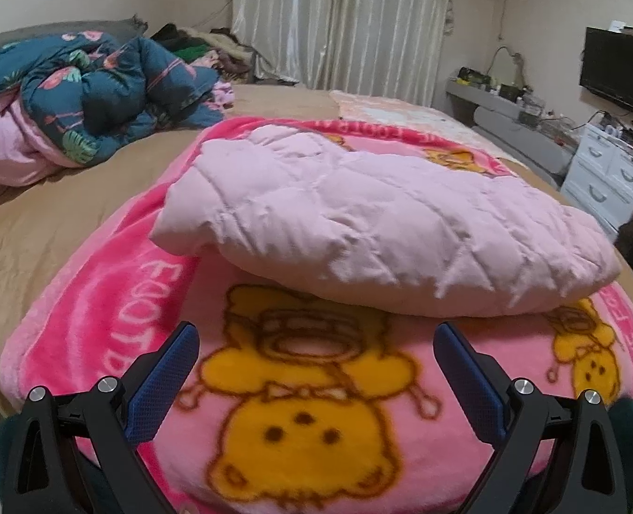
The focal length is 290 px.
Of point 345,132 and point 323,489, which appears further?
point 345,132

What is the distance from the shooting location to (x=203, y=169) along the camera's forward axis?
0.216 meters

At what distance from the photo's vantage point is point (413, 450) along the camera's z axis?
18.4 centimetres

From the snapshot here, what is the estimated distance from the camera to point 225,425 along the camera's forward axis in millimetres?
187

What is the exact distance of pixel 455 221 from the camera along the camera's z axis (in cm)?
23.7

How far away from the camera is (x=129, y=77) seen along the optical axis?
0.576 meters

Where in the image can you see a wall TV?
(623,70)

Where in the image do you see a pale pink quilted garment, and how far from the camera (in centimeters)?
(375, 234), 22.1 centimeters

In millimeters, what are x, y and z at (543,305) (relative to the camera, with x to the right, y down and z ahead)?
(261, 59, 252)

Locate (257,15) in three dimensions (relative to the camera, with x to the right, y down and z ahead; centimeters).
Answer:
(-56.5, -229.2, 198.1)

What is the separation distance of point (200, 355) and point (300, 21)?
295.7cm

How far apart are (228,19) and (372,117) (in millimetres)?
2211

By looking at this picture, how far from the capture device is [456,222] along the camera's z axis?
0.237m

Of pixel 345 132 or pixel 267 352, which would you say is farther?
pixel 345 132

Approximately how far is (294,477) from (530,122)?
262.7cm

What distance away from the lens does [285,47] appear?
7.418ft

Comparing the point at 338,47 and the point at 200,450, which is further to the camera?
the point at 338,47

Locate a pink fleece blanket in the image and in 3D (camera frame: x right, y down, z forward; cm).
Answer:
(305, 397), at (-0.8, 11.2, 21.0)

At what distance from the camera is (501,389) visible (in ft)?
0.223

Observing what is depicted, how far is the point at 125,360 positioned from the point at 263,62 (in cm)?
293.6
